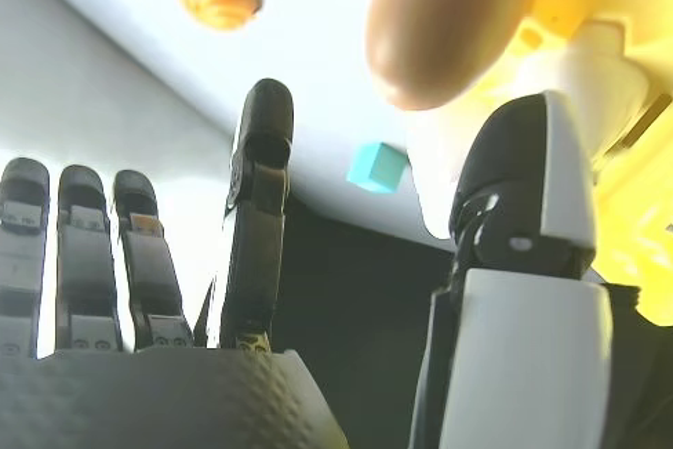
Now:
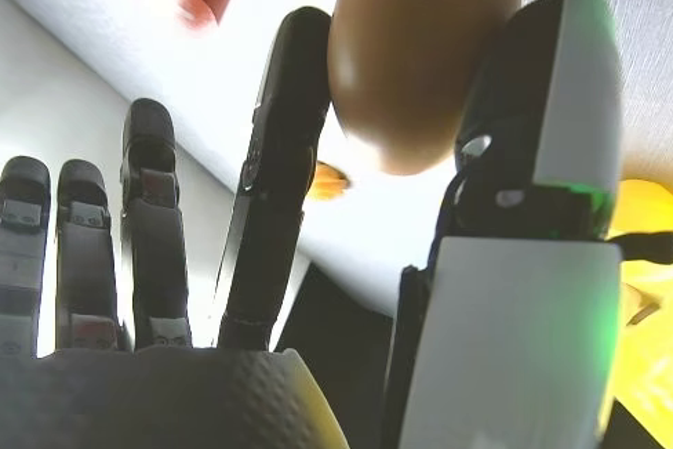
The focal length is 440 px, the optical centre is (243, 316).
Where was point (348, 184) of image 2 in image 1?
[258, 1]
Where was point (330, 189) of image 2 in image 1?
[234, 6]
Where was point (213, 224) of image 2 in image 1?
[121, 106]
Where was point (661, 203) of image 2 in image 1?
out of view
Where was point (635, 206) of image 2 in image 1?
out of view
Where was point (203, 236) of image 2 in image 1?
[111, 122]
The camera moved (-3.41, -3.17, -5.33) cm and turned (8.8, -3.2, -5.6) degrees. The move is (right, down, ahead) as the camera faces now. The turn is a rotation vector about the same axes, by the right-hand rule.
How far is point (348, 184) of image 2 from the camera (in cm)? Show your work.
Same point in image 1: (258, 1)
Lens distortion: too large to triangulate
Depth by eye ~ 27.3 cm
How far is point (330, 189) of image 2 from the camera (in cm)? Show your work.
Same point in image 1: (234, 6)
Lens distortion: too large to triangulate
Depth by eye ~ 27.0 cm
